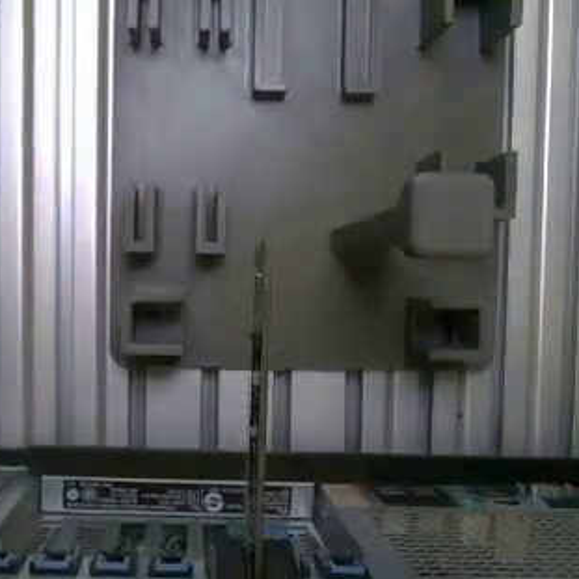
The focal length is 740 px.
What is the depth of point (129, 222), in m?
0.36
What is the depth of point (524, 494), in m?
0.37
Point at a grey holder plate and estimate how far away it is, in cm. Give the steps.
Location: (289, 88)
Opposite edges: (113, 157), (513, 165)
Size in pixels = √((513 − 113)² + (165 − 157)²) = 400 px
Real size ≈ 19.9 cm
Distance from the camera = focal length × real size / size in pixels = 740 × 19.9 / 400 = 36.8 cm
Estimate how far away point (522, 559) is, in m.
0.28
